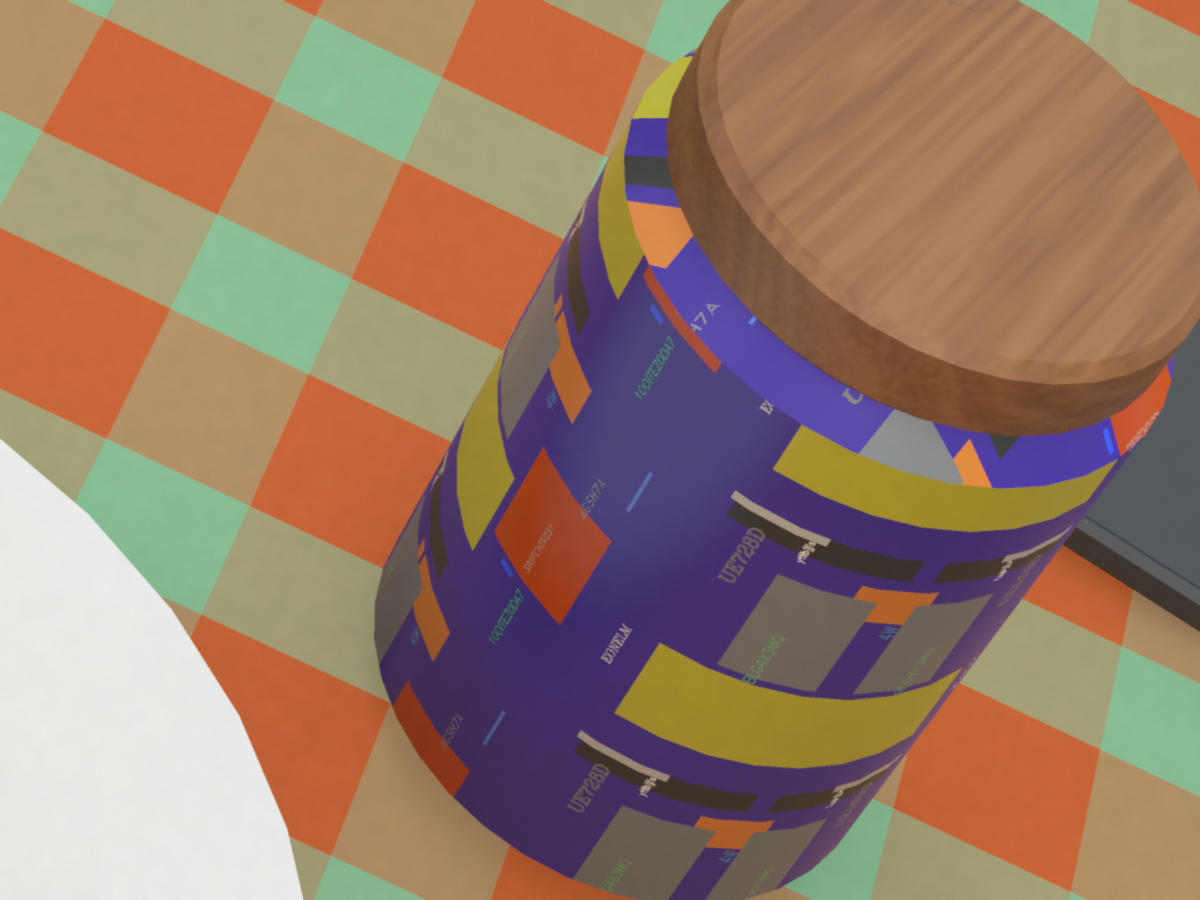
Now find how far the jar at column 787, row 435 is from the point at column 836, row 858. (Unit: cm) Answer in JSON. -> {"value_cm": 12.2}
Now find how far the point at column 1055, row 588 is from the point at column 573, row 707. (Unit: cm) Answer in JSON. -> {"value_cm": 14.0}
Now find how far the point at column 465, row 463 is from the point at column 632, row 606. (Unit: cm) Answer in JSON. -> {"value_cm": 4.2}
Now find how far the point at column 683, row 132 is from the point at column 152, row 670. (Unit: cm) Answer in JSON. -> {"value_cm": 11.3}
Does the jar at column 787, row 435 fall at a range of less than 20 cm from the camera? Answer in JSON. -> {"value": false}
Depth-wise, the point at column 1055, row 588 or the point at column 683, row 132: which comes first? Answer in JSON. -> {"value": "point at column 683, row 132"}
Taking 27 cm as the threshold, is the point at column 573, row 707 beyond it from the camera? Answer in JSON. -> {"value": true}
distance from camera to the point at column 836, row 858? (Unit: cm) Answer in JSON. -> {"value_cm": 63.0}
